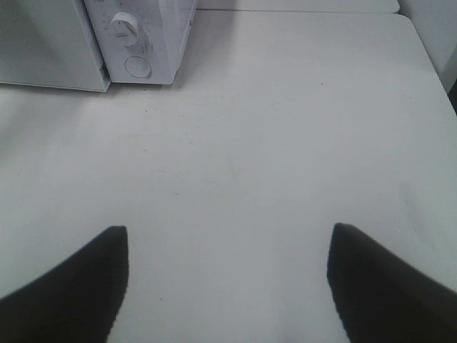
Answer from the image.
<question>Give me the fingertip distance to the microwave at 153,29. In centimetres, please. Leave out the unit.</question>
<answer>40.3</answer>
